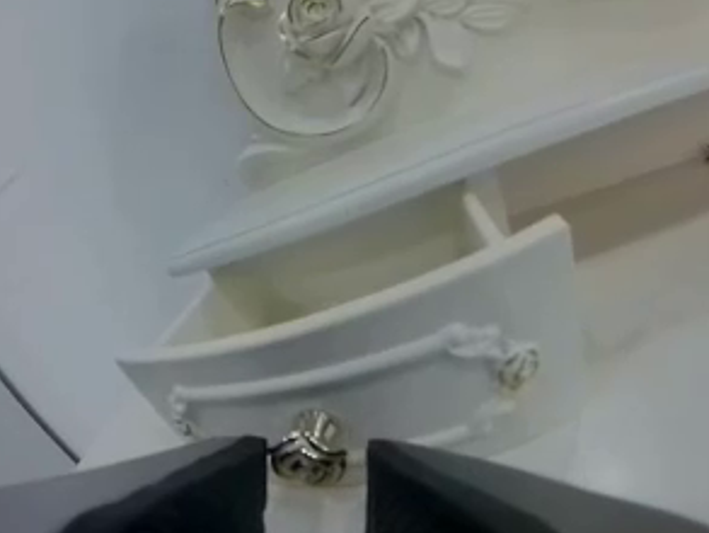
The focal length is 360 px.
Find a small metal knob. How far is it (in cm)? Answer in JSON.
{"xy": [313, 432], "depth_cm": 9.7}
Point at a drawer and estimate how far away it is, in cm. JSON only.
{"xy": [458, 354], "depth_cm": 8.2}
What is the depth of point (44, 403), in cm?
67.7
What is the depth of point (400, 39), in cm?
22.6
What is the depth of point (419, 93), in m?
0.242
